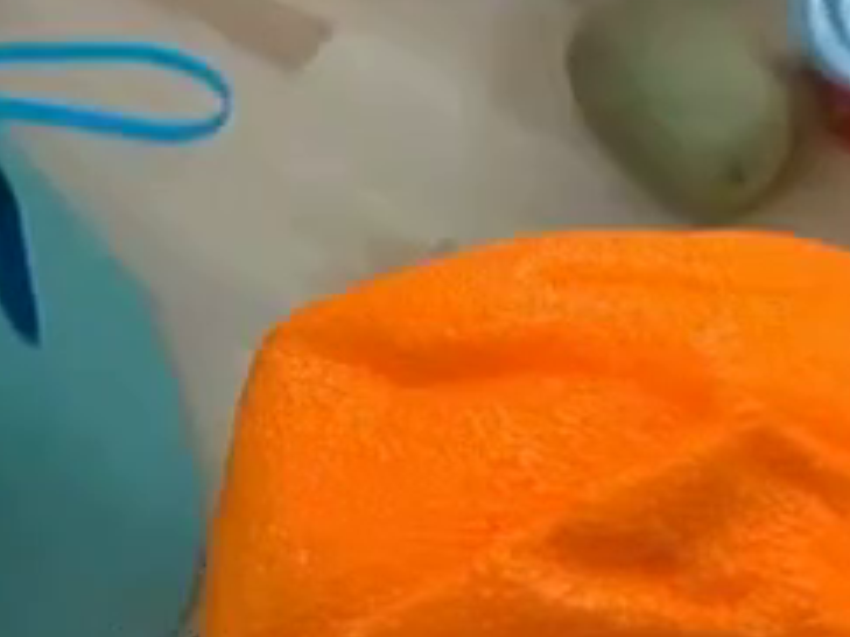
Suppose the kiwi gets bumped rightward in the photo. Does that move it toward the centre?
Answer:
No.
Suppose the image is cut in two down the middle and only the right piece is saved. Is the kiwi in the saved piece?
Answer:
Yes.
